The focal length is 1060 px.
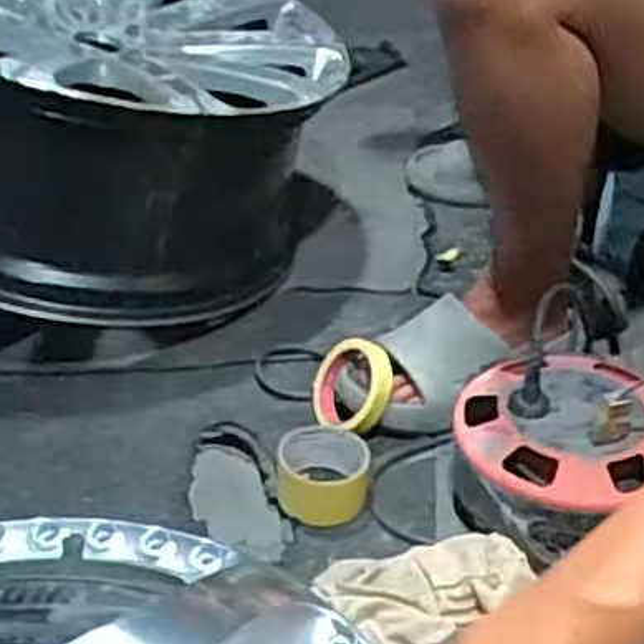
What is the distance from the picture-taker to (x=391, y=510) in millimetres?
963

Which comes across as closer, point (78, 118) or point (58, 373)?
point (78, 118)

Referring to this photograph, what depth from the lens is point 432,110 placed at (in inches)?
71.48

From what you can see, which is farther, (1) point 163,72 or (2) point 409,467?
(1) point 163,72

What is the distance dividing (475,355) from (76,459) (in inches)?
16.38

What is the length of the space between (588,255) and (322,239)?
0.39 metres

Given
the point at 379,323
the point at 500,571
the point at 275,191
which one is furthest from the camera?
the point at 275,191

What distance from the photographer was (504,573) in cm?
81.2

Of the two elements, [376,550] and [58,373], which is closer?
[376,550]

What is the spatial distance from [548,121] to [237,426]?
0.44m

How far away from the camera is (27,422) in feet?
3.63

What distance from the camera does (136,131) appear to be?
3.476 ft

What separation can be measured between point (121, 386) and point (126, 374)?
0.068 ft

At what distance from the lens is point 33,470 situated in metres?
1.05

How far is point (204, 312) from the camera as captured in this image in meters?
1.23

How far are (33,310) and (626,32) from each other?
659 mm

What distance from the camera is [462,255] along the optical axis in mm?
1329

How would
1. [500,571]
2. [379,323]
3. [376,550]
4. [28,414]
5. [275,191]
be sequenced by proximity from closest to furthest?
[500,571], [376,550], [28,414], [379,323], [275,191]

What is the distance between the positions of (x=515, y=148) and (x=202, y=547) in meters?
0.46

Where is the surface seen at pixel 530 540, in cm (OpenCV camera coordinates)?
(16.8, 17.6, 84.0)

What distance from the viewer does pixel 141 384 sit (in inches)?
46.20

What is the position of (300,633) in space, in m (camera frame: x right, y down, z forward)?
(-0.011, 0.162, 0.540)

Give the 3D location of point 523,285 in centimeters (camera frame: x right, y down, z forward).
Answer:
(19.8, -3.5, 104.3)
